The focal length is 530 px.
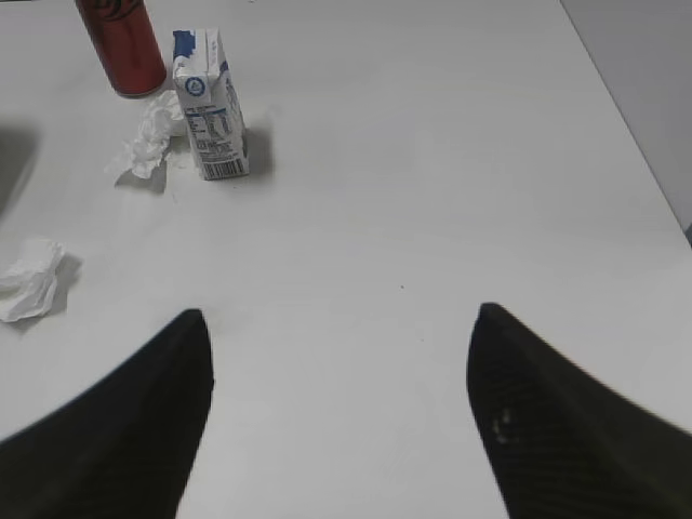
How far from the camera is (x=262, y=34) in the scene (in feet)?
1.913

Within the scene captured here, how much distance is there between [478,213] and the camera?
1.396 ft

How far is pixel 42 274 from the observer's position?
37.6cm

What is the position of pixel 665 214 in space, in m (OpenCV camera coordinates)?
(0.249, -0.020, 0.421)

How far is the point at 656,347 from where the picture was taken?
1.164 ft

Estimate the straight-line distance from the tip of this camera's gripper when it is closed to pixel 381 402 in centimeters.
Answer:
22.8

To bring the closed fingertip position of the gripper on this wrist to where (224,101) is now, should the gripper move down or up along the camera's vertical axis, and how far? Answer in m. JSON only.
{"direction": "up", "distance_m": 0.128}

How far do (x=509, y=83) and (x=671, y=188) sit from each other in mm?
178

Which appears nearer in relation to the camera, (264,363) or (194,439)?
(194,439)

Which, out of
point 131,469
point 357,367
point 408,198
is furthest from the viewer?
point 408,198

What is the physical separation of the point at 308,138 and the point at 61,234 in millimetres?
218

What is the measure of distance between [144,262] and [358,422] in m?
0.201

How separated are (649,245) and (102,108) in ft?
1.617

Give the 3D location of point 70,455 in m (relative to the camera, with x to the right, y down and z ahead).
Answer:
(-0.035, 0.027, 0.067)

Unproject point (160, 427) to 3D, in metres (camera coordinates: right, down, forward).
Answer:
(-0.032, 0.032, 0.090)

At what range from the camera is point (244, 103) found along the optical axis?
0.515 m

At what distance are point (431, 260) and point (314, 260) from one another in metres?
0.089

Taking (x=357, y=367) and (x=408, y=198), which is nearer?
(x=357, y=367)

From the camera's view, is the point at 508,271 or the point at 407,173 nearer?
the point at 508,271

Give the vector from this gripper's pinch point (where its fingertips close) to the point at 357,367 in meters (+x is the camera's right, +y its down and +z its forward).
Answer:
(0.007, 0.059, 0.228)

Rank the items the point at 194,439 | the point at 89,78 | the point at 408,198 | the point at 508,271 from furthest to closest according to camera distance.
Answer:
1. the point at 89,78
2. the point at 408,198
3. the point at 508,271
4. the point at 194,439

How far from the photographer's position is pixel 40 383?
346 millimetres

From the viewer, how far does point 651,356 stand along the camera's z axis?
0.351m

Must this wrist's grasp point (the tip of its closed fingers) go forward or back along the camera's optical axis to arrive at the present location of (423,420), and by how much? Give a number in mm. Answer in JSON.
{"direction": "forward", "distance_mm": 207}

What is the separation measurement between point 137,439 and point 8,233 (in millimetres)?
417

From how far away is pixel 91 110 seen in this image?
0.510m

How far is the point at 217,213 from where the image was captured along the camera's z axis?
43.1 centimetres
